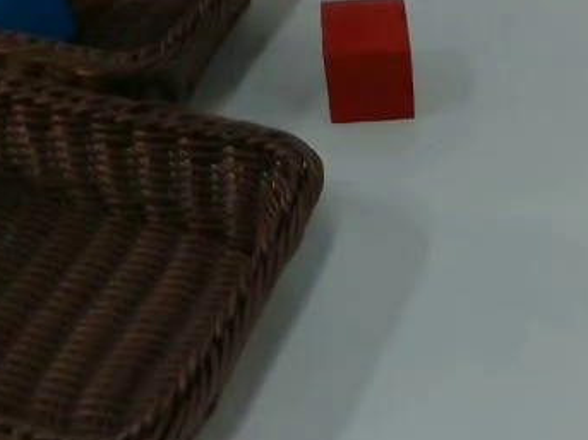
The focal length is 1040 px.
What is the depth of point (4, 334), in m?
0.488
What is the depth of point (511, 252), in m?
0.533
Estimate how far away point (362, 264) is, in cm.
53.1
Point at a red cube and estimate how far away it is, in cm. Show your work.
Pixel: (367, 43)
Opposite edges: (363, 1), (371, 120)
Size in the image = sqrt((371 - 363)**2 + (120 - 1)**2) = 119 px
Actual size ~ 6.6 cm
Distance = focal length * actual size / size in the image = 1040 * 6.6 / 119 = 57.7 cm
